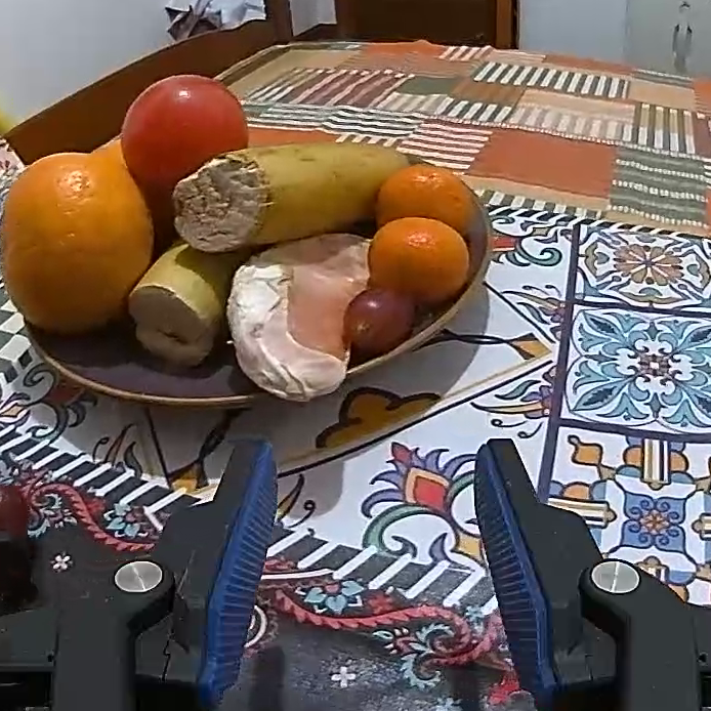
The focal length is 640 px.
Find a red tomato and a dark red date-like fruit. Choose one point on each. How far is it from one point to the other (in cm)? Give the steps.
Red tomato: at (180, 122), depth ≈ 20.9 cm
Dark red date-like fruit: at (379, 321), depth ≈ 19.1 cm
Offset across the image ≈ 9.7 cm
Depth offset = 20.9 − 19.1 = 1.8 cm
Distance = √(offset across the image² + depth offset²) = √(9.7² + 1.8²) = 9.9 cm
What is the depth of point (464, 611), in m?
0.147
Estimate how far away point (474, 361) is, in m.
0.223
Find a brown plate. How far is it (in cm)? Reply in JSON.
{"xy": [107, 362], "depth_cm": 20.6}
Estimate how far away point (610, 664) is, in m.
0.064
